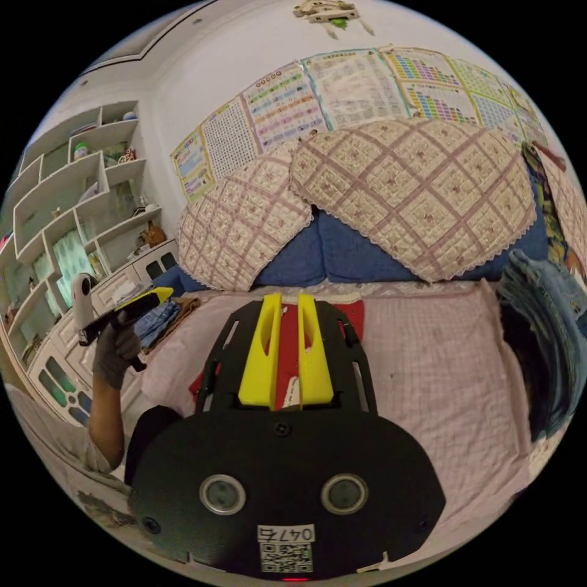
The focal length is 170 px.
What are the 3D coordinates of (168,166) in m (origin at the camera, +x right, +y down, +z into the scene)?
(-1.397, -1.431, 1.229)

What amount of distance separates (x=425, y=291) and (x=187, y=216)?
150.2 cm

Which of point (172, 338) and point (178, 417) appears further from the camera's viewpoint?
point (172, 338)

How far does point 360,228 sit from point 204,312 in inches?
33.67

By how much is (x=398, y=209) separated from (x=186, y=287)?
1460 mm

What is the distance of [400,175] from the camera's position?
0.440 meters

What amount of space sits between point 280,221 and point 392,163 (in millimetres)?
512

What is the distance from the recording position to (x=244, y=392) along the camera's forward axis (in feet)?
0.198

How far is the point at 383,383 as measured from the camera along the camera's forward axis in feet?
1.090

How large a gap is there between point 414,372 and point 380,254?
0.398 meters

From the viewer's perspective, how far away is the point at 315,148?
58.6 centimetres

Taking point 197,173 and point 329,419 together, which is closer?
point 329,419

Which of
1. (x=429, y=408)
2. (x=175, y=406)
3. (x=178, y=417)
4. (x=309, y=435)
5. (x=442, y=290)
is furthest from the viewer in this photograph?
(x=442, y=290)

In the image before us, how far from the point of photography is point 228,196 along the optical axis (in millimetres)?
801

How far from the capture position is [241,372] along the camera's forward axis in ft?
0.220

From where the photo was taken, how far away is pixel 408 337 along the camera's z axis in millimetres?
402

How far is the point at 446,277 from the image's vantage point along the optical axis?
469mm

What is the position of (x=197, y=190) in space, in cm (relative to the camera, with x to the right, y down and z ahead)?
(-97.0, -104.9, 134.5)

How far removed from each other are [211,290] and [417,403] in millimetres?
1233

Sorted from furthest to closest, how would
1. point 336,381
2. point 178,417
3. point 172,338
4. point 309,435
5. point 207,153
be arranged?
point 207,153 → point 172,338 → point 178,417 → point 336,381 → point 309,435

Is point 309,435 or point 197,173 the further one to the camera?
point 197,173

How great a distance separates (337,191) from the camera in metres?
0.583

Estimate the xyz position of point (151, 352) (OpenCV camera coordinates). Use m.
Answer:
(-0.765, 0.298, 0.691)
